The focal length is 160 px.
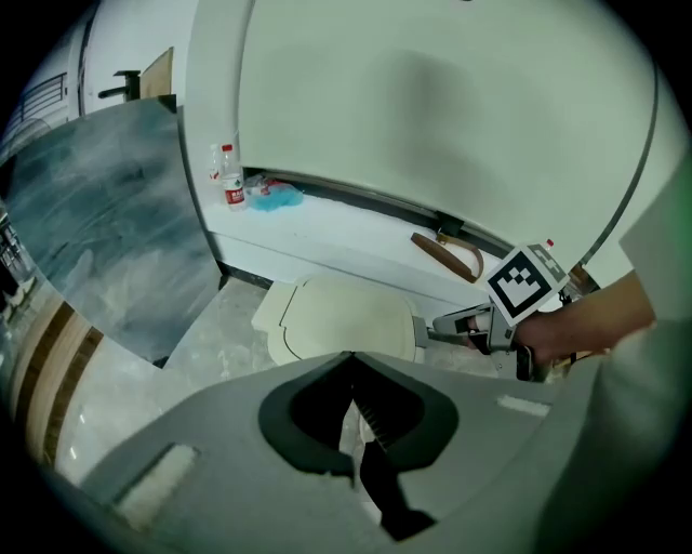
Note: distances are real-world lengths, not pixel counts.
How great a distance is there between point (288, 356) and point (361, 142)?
0.586 metres

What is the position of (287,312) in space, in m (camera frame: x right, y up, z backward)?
(-0.108, -0.067, -0.276)

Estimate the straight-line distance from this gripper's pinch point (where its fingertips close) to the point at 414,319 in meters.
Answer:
0.234

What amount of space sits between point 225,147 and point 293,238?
14.28 inches

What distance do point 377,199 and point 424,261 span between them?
32.4 centimetres

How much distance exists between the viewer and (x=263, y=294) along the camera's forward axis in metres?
0.713

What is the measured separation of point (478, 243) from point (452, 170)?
0.384 metres

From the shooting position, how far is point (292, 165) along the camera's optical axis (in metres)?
0.510

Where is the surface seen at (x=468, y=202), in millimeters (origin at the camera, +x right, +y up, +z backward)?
(409, 244, -454)

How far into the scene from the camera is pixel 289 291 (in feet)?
0.998

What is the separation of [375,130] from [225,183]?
492mm

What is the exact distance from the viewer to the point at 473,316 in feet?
0.614

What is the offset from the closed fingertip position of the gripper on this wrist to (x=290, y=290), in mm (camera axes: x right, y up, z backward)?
(-120, 23, -196)

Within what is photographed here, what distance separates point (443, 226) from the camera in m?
0.574

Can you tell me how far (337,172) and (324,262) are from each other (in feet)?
1.026

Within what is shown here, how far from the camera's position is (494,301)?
157 mm

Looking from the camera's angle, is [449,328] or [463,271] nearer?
[449,328]

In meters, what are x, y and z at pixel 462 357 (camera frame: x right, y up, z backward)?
(0.561, -0.408, -0.656)

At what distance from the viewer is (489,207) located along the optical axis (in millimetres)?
437

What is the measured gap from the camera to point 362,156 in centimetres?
45.0

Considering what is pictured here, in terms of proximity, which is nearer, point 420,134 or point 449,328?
point 449,328

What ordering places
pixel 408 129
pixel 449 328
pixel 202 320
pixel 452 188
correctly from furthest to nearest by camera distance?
pixel 202 320, pixel 452 188, pixel 408 129, pixel 449 328

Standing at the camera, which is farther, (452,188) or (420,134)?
(452,188)

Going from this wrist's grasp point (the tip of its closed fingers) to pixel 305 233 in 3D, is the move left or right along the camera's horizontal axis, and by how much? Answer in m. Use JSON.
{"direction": "left", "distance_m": 0.135}

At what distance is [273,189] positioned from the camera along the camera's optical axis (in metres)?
0.572

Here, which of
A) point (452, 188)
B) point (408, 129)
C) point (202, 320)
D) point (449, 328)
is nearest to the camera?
point (449, 328)

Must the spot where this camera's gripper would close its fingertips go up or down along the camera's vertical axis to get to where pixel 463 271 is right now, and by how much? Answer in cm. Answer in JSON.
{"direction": "up", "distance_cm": 6.5}
